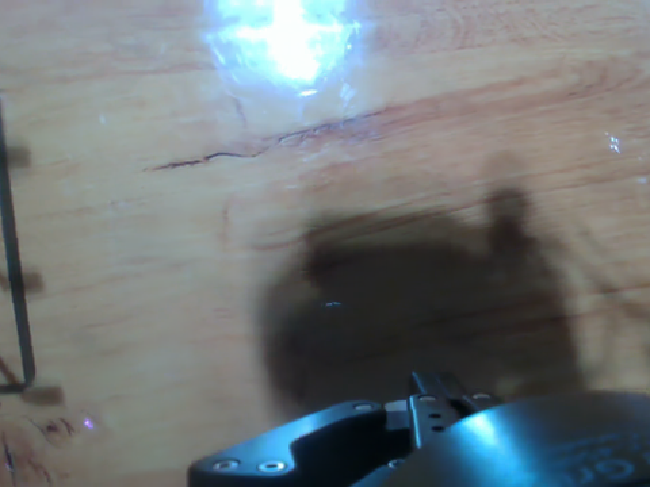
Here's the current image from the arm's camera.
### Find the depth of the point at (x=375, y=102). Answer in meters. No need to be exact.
It's 0.40 meters away.

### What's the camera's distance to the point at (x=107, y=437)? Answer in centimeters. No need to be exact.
It's about 44 centimeters away.

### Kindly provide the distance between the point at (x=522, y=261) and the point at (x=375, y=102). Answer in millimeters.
150 millimeters

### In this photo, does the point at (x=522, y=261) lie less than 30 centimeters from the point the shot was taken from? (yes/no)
No.

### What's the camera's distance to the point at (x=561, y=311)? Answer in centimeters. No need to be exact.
Close to 43 centimeters.

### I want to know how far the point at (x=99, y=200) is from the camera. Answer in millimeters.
Estimated at 406 millimeters.

